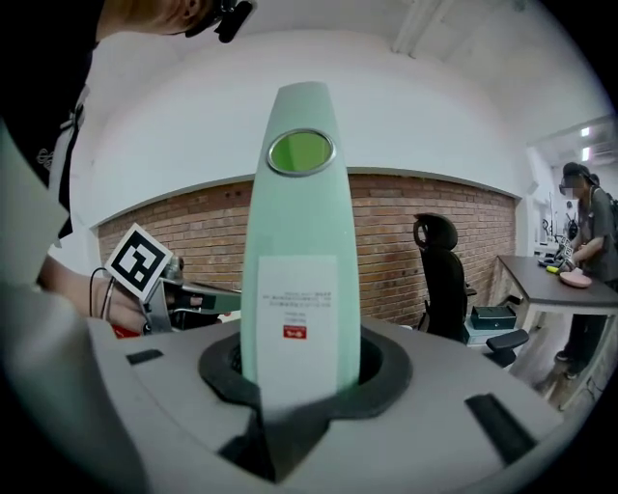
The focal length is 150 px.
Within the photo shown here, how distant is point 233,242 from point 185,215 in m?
0.429

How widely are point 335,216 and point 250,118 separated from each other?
975 millimetres

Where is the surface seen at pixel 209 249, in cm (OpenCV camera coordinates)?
(-65.3, 4.6, 84.4)

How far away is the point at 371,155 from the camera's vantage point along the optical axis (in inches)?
26.74

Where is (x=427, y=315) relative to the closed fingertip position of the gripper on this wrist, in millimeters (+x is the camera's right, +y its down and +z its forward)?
(653, 344, 507)

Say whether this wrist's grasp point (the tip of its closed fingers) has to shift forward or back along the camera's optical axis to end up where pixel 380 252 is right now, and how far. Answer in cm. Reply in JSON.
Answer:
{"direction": "forward", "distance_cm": 74.1}

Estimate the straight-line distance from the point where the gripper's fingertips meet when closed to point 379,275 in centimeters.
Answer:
89.3

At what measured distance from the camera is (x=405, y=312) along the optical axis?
0.875 m

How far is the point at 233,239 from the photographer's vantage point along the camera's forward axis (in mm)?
842

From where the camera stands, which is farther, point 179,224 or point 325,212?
point 179,224

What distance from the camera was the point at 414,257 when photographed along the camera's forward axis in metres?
0.849

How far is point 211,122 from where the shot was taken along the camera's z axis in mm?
646

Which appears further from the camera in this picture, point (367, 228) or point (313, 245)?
point (367, 228)

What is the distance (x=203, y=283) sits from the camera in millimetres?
856

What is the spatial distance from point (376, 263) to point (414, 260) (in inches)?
11.67

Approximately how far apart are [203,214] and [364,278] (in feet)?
3.675

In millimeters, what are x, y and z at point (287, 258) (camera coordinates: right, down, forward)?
(-10, 8, 69)

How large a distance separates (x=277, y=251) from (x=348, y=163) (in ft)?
2.522

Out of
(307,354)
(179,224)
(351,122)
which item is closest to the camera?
(307,354)

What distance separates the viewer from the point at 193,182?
0.679 m

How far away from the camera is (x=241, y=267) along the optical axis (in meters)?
0.854

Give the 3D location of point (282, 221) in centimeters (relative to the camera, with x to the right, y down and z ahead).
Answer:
(-1.4, -1.1, 7.5)

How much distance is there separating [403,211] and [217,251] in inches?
48.04

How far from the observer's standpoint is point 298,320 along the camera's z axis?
0.060 metres

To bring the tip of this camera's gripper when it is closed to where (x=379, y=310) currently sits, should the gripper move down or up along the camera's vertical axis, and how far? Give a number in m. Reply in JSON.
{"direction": "down", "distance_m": 0.405}

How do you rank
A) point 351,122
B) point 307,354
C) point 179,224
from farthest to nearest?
point 179,224
point 351,122
point 307,354
